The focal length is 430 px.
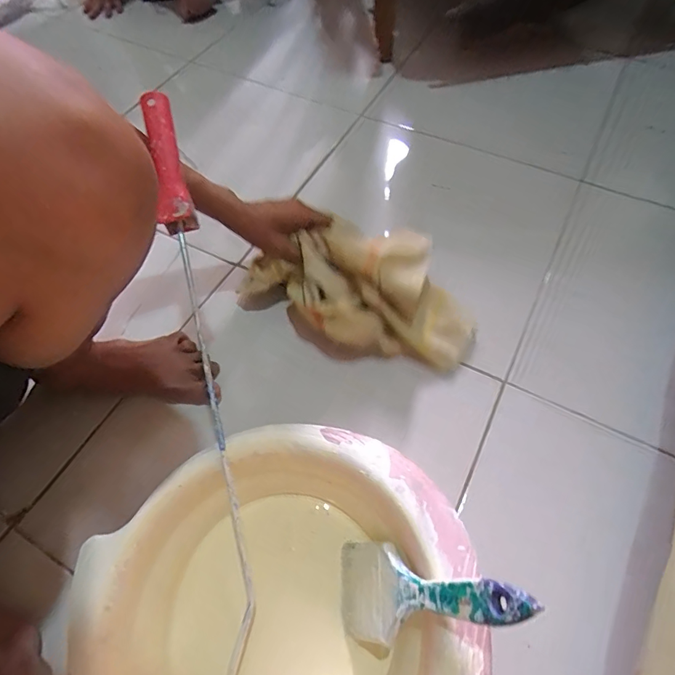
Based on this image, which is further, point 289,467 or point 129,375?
point 129,375

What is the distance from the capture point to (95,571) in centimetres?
34.3

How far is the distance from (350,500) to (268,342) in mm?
250

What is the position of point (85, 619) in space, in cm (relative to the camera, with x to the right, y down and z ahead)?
(-18.8, 21.0, 32.9)

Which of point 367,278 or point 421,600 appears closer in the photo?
point 421,600

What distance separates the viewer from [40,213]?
0.181 m

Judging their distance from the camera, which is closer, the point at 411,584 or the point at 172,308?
the point at 411,584

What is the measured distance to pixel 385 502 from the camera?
1.216ft

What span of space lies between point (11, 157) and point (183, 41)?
1.136 m

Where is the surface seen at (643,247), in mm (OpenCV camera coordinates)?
(577, -169, 815)

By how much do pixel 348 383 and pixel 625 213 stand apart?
23.45 inches

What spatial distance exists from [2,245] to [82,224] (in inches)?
1.30

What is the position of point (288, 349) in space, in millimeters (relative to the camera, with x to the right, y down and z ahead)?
(-65, 16, 576)

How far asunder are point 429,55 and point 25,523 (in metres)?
0.907

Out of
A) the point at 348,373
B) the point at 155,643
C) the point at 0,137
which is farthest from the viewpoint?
the point at 348,373

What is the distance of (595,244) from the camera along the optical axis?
2.855ft

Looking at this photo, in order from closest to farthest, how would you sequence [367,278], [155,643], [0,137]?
[0,137] < [155,643] < [367,278]

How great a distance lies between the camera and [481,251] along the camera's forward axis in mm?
1105

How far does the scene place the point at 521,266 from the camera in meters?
1.069

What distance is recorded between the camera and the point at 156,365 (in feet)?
1.678

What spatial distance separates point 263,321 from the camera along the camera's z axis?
579 millimetres

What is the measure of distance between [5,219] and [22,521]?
1.367 ft

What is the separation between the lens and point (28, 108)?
168mm
